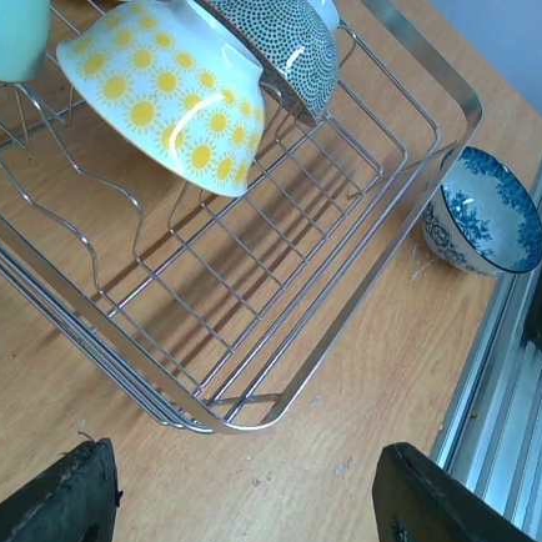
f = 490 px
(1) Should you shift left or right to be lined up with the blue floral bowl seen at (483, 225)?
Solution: right
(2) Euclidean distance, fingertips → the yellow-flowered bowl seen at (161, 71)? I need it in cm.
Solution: roughly 18.2 cm
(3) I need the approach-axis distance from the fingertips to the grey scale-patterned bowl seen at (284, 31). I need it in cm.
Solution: roughly 24.6 cm
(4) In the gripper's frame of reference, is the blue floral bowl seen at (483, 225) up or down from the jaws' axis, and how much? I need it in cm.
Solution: down by 6.6 cm
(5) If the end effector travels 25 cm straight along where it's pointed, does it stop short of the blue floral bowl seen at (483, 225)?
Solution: yes
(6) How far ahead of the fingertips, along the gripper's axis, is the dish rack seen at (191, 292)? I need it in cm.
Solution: roughly 21.2 cm
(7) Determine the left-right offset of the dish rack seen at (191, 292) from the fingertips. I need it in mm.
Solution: left by 36 mm
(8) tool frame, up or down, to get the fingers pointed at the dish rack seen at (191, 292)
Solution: down
